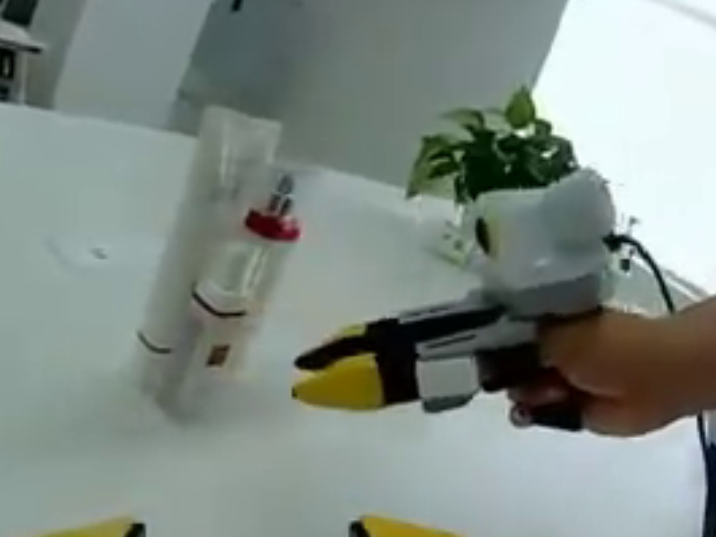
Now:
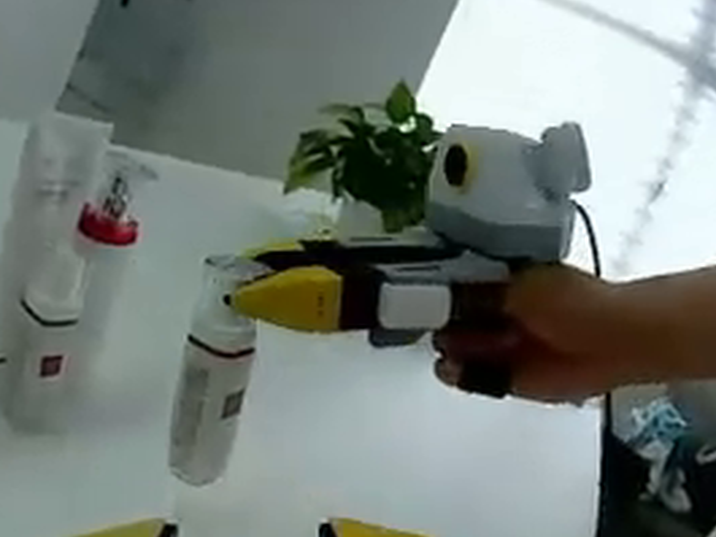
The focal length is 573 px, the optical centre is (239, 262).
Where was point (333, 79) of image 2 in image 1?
[452, 81]
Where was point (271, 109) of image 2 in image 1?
[392, 112]
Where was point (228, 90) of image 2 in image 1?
[342, 94]
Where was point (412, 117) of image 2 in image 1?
[531, 123]
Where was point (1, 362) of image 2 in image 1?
[166, 352]
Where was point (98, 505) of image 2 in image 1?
[257, 489]
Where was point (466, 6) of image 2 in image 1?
[574, 8]
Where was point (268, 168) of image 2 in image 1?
[391, 174]
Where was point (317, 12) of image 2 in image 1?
[428, 15]
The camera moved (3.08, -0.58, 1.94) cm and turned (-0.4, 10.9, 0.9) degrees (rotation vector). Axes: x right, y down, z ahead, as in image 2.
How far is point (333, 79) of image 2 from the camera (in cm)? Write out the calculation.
Same point in image 1: (452, 81)
Lens distortion: too large to triangulate
Depth by eye ≈ 265.2 cm
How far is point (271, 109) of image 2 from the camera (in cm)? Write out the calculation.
Same point in image 1: (392, 112)
Lens distortion: too large to triangulate
Depth by eye ≈ 282.6 cm
